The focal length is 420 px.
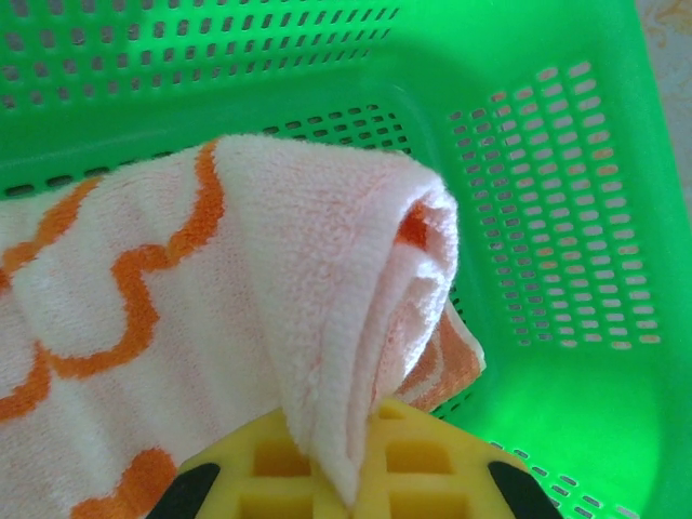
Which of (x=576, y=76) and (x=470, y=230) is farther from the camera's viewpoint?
(x=470, y=230)

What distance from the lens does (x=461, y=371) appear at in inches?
7.75

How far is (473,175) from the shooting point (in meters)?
0.222

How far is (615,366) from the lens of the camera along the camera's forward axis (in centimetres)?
19.9

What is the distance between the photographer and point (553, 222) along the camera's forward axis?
7.99 inches

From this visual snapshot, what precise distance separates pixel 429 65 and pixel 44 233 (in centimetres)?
17.4

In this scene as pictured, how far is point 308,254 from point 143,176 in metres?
0.079

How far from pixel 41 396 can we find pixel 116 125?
9.1 centimetres

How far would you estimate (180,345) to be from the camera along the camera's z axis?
12.7 centimetres

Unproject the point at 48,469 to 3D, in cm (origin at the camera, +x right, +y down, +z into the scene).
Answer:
(-8.2, 5.8, 11.4)

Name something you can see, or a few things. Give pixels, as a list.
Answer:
- bright green plastic mesh basket [562,195]

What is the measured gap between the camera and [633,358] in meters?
0.193

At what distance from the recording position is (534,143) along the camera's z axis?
0.198 m

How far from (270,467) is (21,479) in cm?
8.7

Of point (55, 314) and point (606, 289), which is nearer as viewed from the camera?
point (55, 314)

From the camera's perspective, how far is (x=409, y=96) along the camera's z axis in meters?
0.216

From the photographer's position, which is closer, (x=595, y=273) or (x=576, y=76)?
(x=576, y=76)

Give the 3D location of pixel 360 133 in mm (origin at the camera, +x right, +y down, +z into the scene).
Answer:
(5, -61, 209)
